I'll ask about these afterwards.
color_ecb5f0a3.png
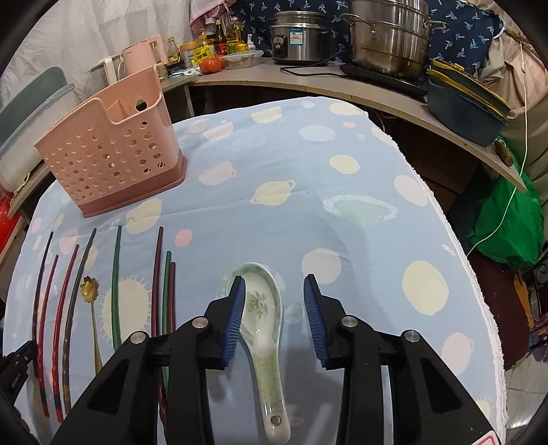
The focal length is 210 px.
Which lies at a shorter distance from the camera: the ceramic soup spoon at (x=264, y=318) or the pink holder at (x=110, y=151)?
ceramic soup spoon
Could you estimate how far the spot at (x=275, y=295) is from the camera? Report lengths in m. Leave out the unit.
0.14
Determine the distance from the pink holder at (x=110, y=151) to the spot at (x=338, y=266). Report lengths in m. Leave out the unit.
0.26
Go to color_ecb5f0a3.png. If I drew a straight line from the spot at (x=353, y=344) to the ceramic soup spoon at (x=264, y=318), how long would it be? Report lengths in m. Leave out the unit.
0.08
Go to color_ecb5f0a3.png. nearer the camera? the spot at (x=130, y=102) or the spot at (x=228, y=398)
spot at (x=228, y=398)
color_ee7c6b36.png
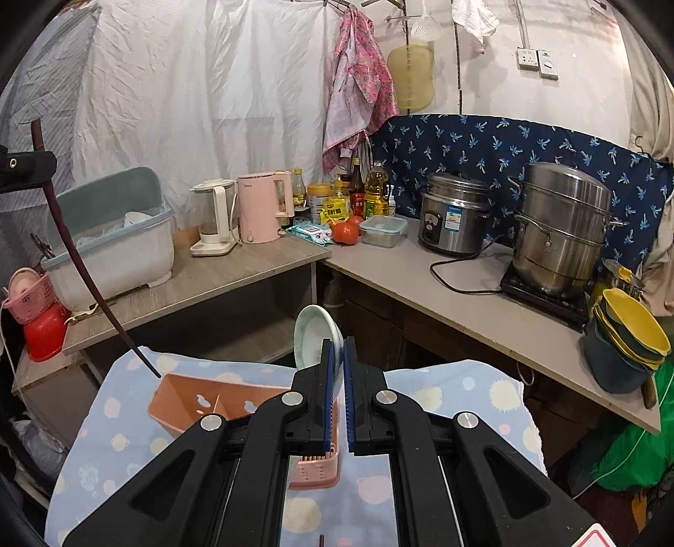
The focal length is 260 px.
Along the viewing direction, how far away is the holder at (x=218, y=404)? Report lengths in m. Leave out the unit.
0.24
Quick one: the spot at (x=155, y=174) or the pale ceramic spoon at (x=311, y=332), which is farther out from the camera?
spot at (x=155, y=174)
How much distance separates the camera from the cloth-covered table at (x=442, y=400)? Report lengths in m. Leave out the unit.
0.35
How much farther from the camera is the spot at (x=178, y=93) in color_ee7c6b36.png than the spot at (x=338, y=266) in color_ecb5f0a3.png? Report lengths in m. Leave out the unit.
0.41
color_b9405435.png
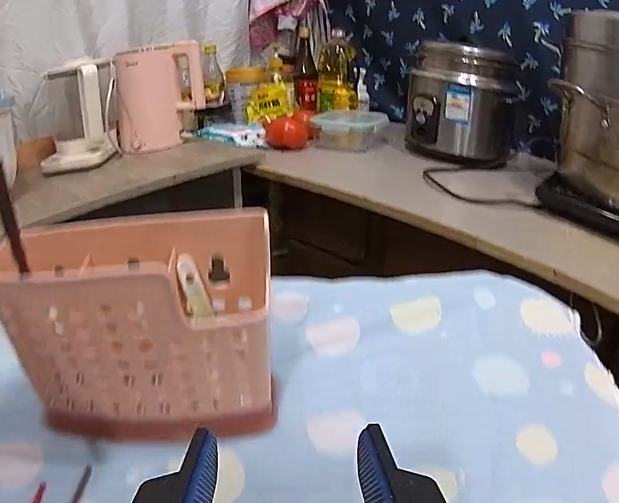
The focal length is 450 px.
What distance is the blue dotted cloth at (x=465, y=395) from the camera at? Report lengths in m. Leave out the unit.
0.32
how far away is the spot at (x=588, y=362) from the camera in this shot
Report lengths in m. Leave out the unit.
0.34
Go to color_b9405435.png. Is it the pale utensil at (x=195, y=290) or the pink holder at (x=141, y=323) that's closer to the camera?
pink holder
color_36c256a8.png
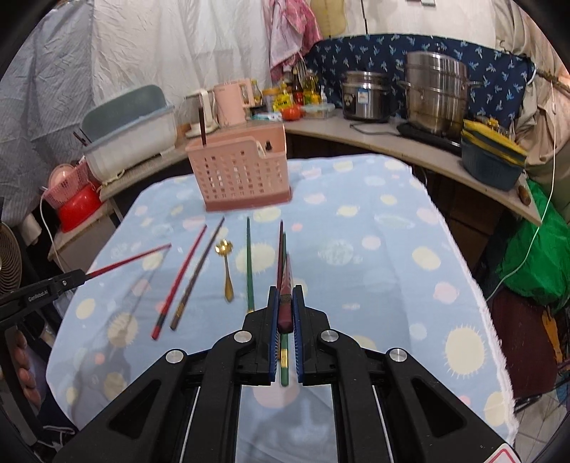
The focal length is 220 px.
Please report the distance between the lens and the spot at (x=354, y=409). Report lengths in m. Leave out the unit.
0.04
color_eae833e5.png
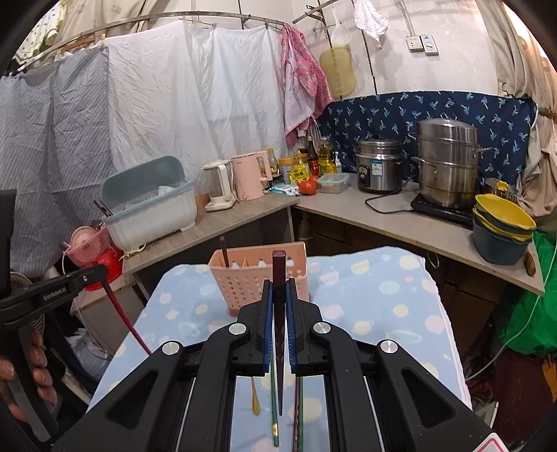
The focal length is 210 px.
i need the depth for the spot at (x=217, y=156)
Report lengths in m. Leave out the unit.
1.08
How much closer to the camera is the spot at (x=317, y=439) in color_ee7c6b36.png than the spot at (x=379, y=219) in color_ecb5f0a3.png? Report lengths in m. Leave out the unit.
0.11
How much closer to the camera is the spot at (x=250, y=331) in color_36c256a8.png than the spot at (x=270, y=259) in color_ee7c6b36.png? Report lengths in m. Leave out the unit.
0.65
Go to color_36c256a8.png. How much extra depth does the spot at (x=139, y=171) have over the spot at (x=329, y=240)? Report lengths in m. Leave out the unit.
0.30
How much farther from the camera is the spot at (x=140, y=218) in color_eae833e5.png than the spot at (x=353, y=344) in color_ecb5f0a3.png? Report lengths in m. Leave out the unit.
0.63
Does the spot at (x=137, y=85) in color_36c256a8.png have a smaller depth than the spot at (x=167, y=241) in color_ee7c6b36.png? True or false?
false
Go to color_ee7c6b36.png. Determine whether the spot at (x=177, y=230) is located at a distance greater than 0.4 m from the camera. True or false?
true
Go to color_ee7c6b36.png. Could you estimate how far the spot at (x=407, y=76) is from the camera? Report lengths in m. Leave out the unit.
0.99
